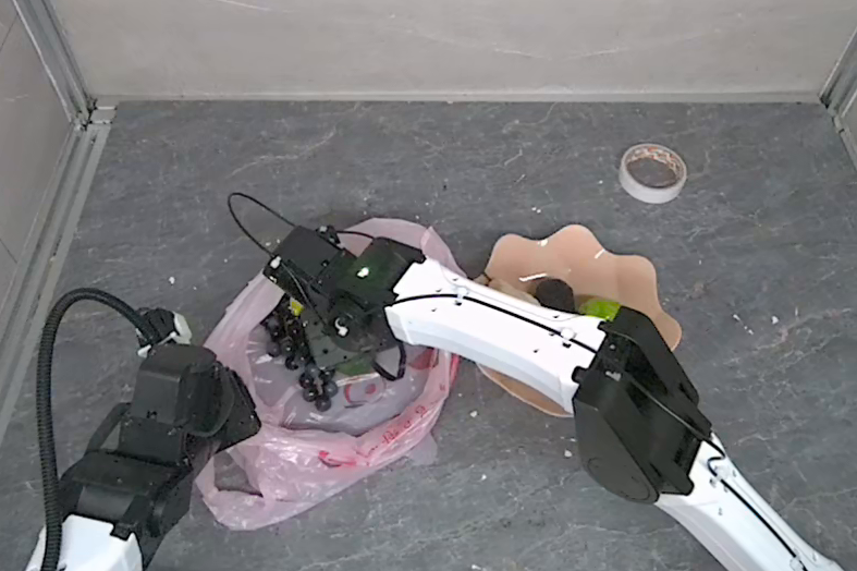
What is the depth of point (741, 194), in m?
1.13
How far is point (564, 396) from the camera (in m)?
0.59
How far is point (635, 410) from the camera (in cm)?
57.4
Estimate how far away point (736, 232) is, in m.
1.08
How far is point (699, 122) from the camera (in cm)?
120.5
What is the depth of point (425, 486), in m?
0.87
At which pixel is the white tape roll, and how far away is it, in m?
(629, 187), 1.109 m
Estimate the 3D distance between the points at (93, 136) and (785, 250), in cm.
101.6
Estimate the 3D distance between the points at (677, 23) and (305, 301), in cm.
71.3
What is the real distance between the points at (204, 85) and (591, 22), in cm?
59.7
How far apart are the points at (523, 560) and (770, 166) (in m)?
0.67
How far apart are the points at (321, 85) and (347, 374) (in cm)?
50.1
